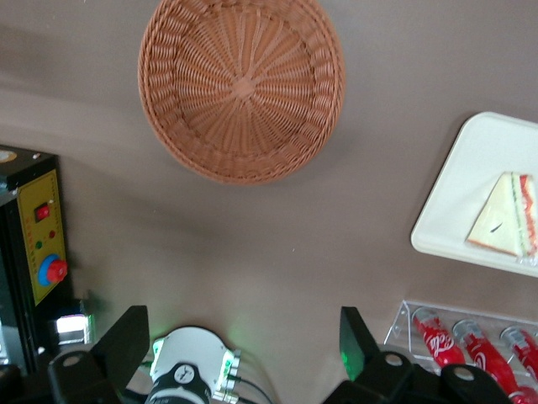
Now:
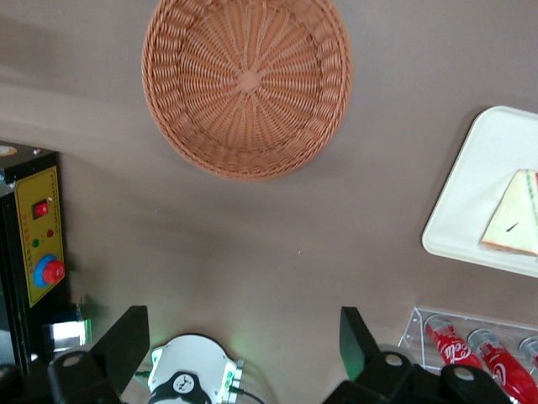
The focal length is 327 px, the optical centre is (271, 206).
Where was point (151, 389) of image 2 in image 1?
[154, 379]
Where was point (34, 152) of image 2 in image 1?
[34, 157]
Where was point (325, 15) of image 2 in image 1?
[318, 26]
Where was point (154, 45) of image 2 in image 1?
[149, 53]
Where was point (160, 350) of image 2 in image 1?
[161, 341]
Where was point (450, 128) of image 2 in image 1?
[440, 132]
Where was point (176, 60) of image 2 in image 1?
[172, 66]
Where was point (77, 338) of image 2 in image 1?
[81, 332]
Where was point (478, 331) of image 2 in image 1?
[462, 322]
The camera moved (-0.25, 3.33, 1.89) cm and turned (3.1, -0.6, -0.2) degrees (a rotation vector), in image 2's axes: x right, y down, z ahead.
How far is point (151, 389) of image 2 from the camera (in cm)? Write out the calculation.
Same point in image 1: (154, 379)
Lens distortion: small
With the camera's turn undone = (154, 379) rotated by (-3.1, 0.6, 0.2) degrees = (154, 401)
Shift in y = 401 - 389 = 12 px
Pixels from centre = 401 - 206 = 195 px
Depth = (focal length * move down - pixels from centre * move ahead) / shift = (327 * 3.33 - 195 * 1.89) / 12 = (1088.91 - 368.55) / 12 = 720.36 / 12 = 60.0 cm
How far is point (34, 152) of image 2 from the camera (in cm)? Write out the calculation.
Same point in image 1: (34, 157)
Lens distortion: small
With the camera's turn undone = (34, 157) rotated by (-3.1, 0.6, 0.2) degrees = (41, 174)
Shift in y = 174 - 152 = 22 px
Pixels from centre = 174 - 206 = -32 px
Depth = (focal length * move down - pixels from centre * move ahead) / shift = (327 * 3.33 - (-32) * 1.89) / 22 = (1088.91 - (-60.48)) / 22 = 1149.39 / 22 = 52.2 cm
